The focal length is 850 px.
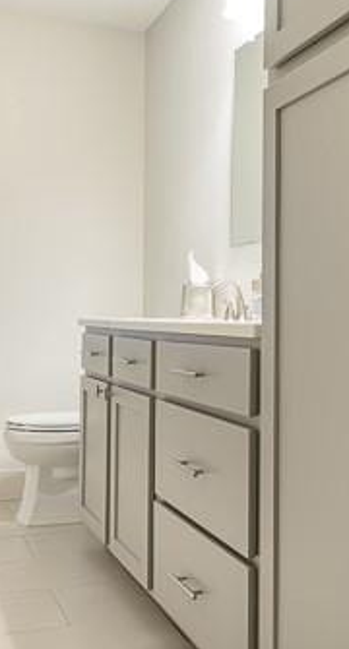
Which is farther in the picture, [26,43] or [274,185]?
[26,43]

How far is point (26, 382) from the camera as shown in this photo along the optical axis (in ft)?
13.3

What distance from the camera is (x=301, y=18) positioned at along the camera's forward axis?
1.38 meters

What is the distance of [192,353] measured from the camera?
1.87 meters

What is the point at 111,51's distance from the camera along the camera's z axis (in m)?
4.16

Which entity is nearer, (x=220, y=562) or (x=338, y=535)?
(x=338, y=535)

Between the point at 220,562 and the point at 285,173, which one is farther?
the point at 220,562

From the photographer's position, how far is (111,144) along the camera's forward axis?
164 inches

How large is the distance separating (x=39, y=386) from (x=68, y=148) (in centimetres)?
114

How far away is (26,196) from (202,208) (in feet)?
3.22

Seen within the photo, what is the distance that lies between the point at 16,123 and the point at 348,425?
3161 millimetres

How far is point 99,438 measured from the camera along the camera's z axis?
2.78 meters

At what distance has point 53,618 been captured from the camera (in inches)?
94.4

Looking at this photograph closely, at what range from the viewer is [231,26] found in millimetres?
3204

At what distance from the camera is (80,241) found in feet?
13.6

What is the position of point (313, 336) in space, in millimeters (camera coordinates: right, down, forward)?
(218, 18, 1323)

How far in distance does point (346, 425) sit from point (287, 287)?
0.29m

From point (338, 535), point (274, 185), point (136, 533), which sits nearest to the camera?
point (338, 535)

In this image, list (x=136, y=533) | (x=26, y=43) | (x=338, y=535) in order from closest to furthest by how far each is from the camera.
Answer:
(x=338, y=535) < (x=136, y=533) < (x=26, y=43)

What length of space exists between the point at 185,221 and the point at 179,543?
77.9 inches

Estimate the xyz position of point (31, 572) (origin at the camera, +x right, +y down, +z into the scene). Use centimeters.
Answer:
(-46, 81, 285)

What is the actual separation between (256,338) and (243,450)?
214 millimetres

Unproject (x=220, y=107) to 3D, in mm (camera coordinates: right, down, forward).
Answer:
(180, -848, 3310)
